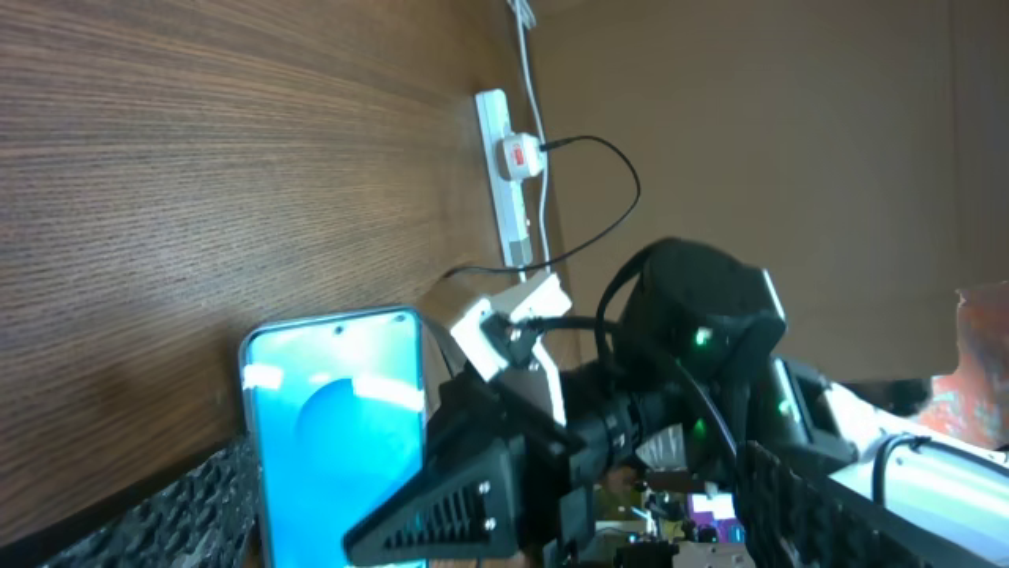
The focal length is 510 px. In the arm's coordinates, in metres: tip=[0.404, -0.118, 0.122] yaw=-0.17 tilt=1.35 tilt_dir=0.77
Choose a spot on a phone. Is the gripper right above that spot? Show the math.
Phone: pixel (331, 368)
Going straight down, the gripper lands at: (24, 482)
Gap right in the picture ≈ 0.062 m
Gap up in the picture ≈ 0.045 m
Picture right, in the arm's axes = (cos(yaw), sin(yaw)) = (cos(-0.17), sin(-0.17)) = (0.986, -0.169)
Picture up, in the arm's axes = (-sin(yaw), cos(yaw)) = (0.169, 0.986)
Move = gap right × picture right + gap up × picture up = 0.062 × (0.986, -0.169) + 0.045 × (0.169, 0.986) = (0.069, 0.034) m
New position = tip + move = (0.404, -0.118) + (0.069, 0.034) = (0.473, -0.084) m
Distance to move = √(0.069² + 0.034²) = 0.077 m
Lined up (within 0.02 m)? 0.077 ≥ 0.02, so no
